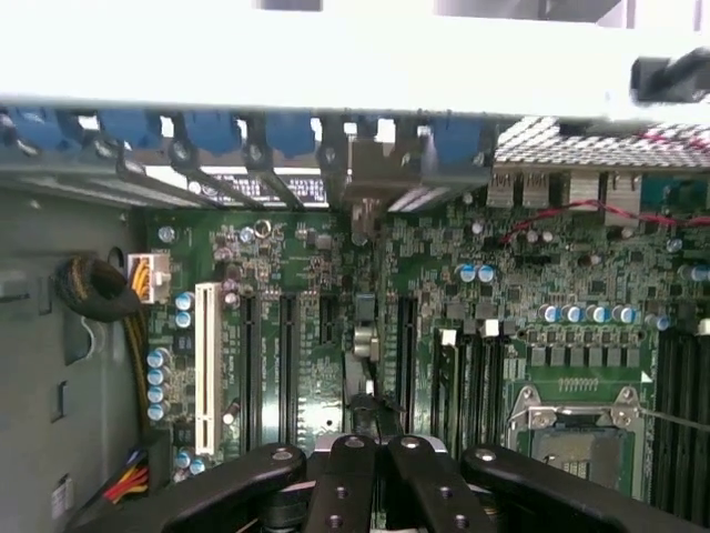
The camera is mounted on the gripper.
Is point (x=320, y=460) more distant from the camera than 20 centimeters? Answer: no
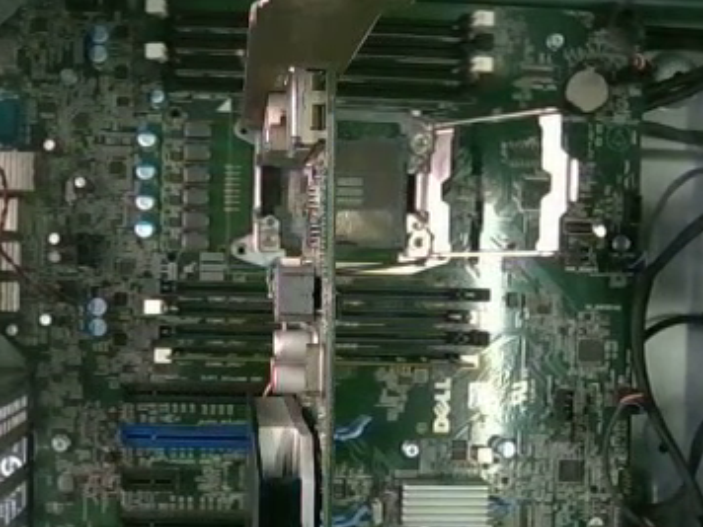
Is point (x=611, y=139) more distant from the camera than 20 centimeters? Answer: yes
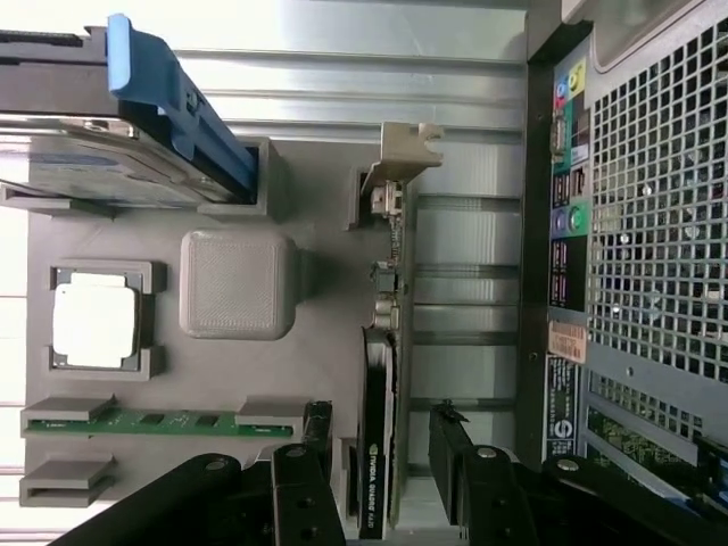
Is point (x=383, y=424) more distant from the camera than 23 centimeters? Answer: no
